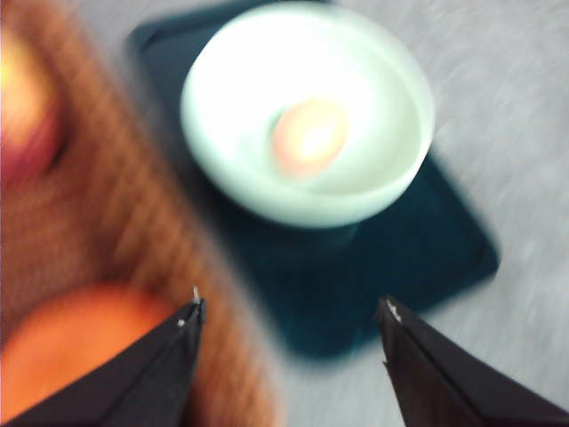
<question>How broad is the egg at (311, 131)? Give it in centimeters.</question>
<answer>5.0 centimeters or so.</answer>
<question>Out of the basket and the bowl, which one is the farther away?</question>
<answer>I think the bowl.</answer>
